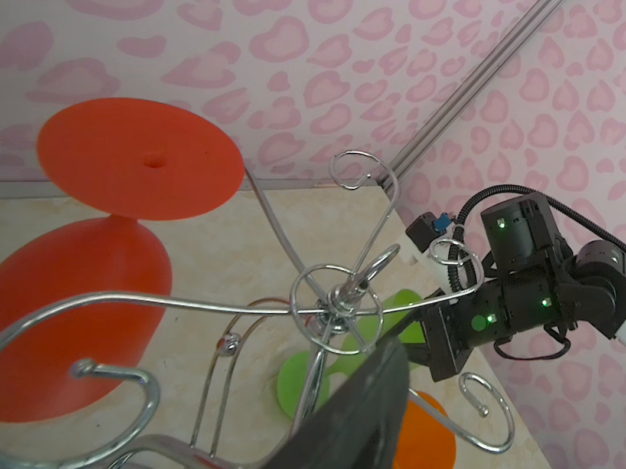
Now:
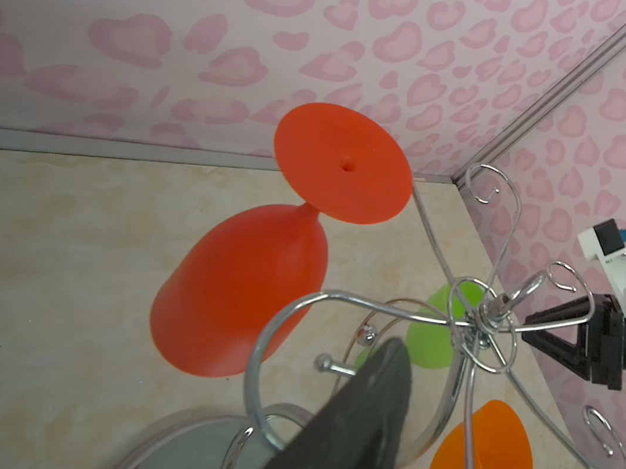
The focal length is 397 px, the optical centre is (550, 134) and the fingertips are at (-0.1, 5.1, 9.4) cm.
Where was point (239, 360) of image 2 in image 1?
[74, 394]
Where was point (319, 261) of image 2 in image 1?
[154, 275]
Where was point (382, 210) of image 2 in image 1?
[202, 205]
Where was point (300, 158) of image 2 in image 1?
[78, 158]
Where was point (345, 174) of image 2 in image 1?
[149, 171]
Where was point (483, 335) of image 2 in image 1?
[339, 320]
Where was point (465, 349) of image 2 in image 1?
[313, 337]
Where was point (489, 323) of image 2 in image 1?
[342, 306]
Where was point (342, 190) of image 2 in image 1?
[145, 188]
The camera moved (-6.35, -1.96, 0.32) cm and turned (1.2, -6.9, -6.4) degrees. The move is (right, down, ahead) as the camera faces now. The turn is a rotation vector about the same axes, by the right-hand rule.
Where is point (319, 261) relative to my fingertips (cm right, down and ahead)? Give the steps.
Same point in image 1: (154, 275)
Lens distortion: small
Corrected for the turn = (154, 275) rotated by (-1.2, 6.9, 6.4) degrees = (226, 231)
Shift in x = 226 − 319 = -93 px
Pixels from centre = 226 − 550 = -324 px
Depth = (focal length × move right − pixels from centre × move ahead) / shift = (397 × (-6.35) − (-324) × 0.32) / (-93) = (-2520.95 − (-103.68)) / (-93) = -2417.27 / (-93) = 26.0 cm
Right of the camera ≈ -15.1 cm
Down from the camera ≈ 7.8 cm
Offset = (right, down, depth) − fingertips = (-15.1, 7.8, 26.0) − (-0.1, 5.1, 9.4) = (-15.0, 2.7, 16.6) cm
If I closed now, would that point be between the fingertips? no
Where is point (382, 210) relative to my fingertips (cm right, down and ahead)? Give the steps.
Same point in image 1: (202, 205)
Lens distortion: small
Corrected for the turn = (202, 205) rotated by (-1.2, 6.9, 6.4) degrees = (273, 173)
Shift in x = 273 − 382 = -109 px
Pixels from centre = 273 − 550 = -277 px
Depth = (focal length × move right − pixels from centre × move ahead) / shift = (397 × (-6.35) − (-277) × 0.32) / (-109) = (-2520.95 − (-88.64)) / (-109) = -2432.31 / (-109) = 22.3 cm
Right of the camera ≈ -9.4 cm
Down from the camera ≈ 4.0 cm
Offset = (right, down, depth) − fingertips = (-9.4, 4.0, 22.3) − (-0.1, 5.1, 9.4) = (-9.3, -1.1, 12.9) cm
If I closed now, would that point be between the fingertips? no
